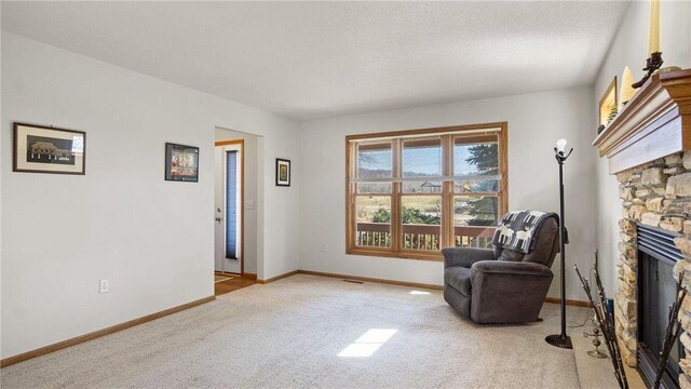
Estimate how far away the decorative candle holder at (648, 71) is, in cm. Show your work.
Edges: (661, 52), (633, 89)
True size ≈ 18.4 cm
Apparent size = √((661 - 633)² + (89 - 52)²) = 46 px
Focal length ≈ 390 px
Distance from the camera = focal length · true size / apparent size = 390 · 18.4 / 46 = 156.0 cm
